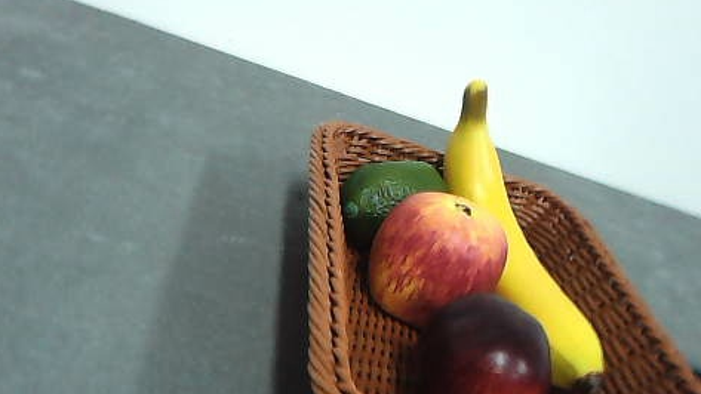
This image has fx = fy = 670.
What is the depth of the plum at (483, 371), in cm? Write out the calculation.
True span ≈ 5.3 cm
Edge pixels: (420, 371), (550, 371)
Span in pixels = 550 - 420 = 130 px
Depth = focal length · true span / span in pixels = 670 · 5.3 / 130 = 27.3 cm
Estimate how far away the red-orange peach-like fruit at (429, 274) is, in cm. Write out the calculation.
True span ≈ 7.0 cm
Edge pixels: (403, 320), (469, 204)
Span in pixels = √((469 - 403)² + (320 - 204)²) = 133 px
Depth = focal length · true span / span in pixels = 670 · 7.0 / 133 = 35.3 cm
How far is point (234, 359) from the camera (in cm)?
31.3
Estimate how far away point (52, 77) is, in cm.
49.2
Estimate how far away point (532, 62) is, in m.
0.686
